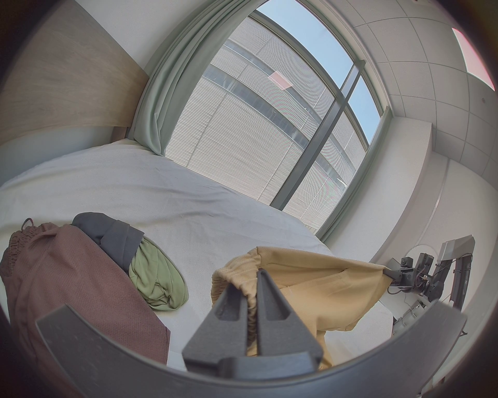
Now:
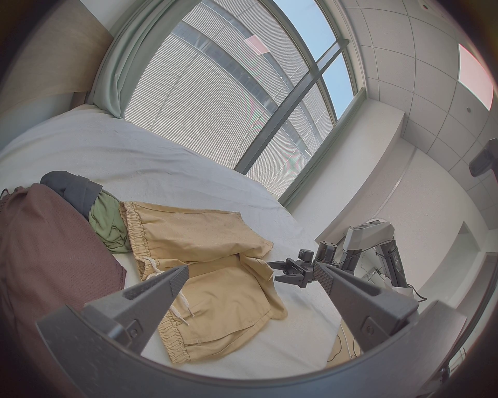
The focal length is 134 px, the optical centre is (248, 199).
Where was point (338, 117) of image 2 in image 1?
[370, 142]
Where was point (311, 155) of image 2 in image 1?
[346, 185]
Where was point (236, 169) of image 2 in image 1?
[272, 204]
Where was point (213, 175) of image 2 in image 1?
[252, 214]
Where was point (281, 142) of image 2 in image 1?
[314, 174]
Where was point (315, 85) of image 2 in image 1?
[343, 113]
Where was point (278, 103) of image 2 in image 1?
[306, 135]
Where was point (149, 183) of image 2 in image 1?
[192, 228]
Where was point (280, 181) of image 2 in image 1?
[317, 214]
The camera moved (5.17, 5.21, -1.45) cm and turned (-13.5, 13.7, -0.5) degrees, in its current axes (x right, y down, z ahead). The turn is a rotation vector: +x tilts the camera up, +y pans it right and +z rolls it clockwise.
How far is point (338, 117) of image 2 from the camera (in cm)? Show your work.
Same point in image 1: (370, 142)
Lens distortion: too large to triangulate
Depth: about 181.6 cm
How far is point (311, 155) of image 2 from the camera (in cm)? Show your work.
Same point in image 1: (346, 185)
Lens distortion: too large to triangulate
Depth: about 204.5 cm
